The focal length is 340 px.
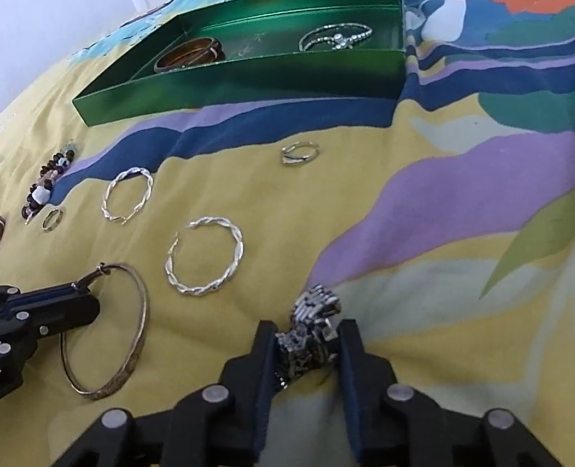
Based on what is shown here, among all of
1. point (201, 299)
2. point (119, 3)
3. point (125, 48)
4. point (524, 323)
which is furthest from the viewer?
point (119, 3)

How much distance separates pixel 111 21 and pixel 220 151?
2.561m

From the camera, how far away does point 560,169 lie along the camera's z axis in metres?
0.116

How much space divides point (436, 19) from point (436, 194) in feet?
0.699

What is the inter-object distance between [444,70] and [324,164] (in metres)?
0.111

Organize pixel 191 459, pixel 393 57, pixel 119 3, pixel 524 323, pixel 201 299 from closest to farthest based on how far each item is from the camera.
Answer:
pixel 191 459
pixel 524 323
pixel 201 299
pixel 393 57
pixel 119 3

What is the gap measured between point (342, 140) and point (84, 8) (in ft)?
8.219

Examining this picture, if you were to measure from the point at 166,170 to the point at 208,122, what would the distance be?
48 millimetres

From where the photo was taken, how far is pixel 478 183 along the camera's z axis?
124 millimetres

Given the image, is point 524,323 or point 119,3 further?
point 119,3

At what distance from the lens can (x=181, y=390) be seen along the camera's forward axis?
111 mm

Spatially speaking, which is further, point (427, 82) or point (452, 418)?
point (427, 82)

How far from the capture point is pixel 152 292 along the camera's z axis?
0.472 ft

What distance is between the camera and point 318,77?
195mm

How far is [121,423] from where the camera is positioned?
0.063 meters

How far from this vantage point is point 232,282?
136mm

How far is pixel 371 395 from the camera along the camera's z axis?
7.7 cm

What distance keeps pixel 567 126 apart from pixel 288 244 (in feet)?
0.536

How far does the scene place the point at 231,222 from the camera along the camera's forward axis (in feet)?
0.514

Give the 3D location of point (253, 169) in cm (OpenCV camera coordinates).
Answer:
(-1.8, -3.4, 17.6)

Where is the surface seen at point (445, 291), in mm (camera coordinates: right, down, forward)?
(52, 19, 102)

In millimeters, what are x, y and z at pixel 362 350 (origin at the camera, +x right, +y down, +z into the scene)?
(22, 35, 94)
